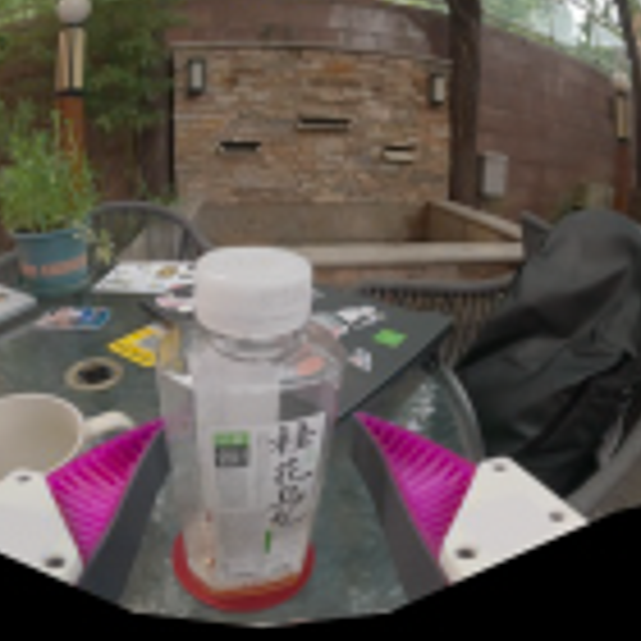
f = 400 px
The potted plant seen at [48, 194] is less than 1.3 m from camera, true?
Yes.

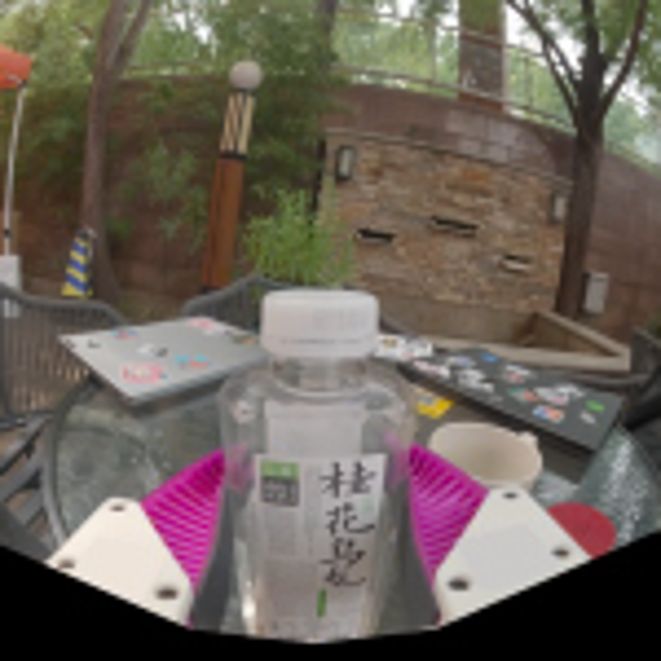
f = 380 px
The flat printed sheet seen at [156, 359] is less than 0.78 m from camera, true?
Yes.

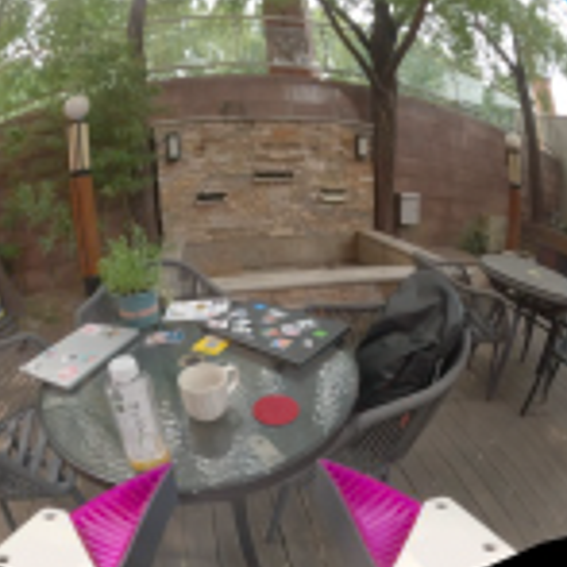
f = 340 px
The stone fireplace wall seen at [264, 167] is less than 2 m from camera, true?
No.

